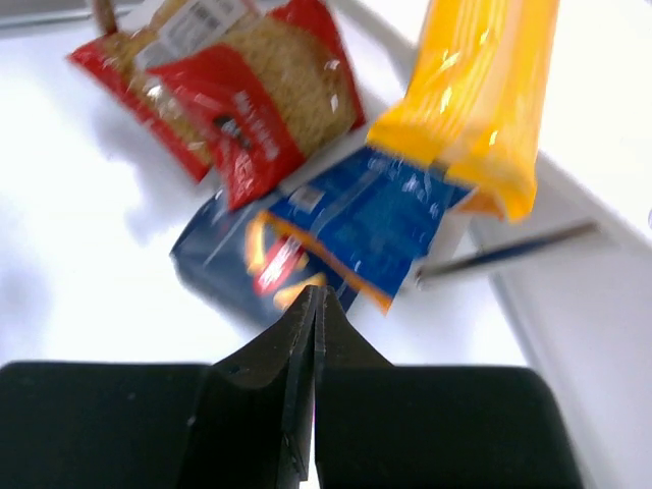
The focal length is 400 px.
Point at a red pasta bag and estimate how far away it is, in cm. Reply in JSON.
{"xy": [270, 94], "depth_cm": 41.5}
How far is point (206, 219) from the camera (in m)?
0.446
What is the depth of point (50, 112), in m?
0.480
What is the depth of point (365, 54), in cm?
61.7
